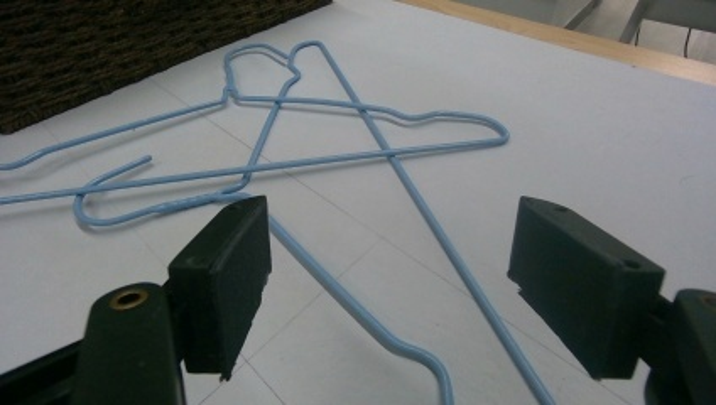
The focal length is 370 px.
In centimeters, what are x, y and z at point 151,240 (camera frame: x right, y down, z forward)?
(-11.8, 2.2, 20.9)

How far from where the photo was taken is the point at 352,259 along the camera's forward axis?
7.76 inches

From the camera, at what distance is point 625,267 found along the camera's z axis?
0.066 m

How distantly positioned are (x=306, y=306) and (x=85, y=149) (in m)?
0.217

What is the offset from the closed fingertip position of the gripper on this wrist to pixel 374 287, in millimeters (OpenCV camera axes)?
(0, 37, 73)

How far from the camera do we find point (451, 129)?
27.4 centimetres

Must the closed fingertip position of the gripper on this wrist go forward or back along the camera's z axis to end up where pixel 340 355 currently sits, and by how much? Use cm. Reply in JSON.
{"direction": "forward", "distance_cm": 5.0}

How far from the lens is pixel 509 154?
252 mm

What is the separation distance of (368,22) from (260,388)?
1.262ft

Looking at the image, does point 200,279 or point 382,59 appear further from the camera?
point 382,59

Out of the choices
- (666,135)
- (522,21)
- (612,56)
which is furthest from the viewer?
(522,21)

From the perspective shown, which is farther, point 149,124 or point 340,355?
point 149,124

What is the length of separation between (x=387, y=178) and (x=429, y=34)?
0.740 ft

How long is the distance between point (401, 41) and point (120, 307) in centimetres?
37.6

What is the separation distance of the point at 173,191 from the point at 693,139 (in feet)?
1.180

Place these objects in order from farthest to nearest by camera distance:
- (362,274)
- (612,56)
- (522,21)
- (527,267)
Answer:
(522,21)
(612,56)
(362,274)
(527,267)

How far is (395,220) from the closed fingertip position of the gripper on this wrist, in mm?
104

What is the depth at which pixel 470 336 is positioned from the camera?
0.545 ft

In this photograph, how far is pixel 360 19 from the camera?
1.376 ft

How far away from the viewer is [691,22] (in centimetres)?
124.1

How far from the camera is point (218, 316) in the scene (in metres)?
0.068

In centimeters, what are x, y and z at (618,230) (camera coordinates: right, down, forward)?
(14.7, 1.6, 20.5)

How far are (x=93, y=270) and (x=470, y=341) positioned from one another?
0.645 ft

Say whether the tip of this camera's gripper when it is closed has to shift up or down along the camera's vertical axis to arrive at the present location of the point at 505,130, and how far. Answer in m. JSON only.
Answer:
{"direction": "up", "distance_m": 0.058}

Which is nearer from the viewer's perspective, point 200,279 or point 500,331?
point 200,279

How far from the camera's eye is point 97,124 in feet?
0.954

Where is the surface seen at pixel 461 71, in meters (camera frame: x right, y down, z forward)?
(0.095, -0.118, 0.332)
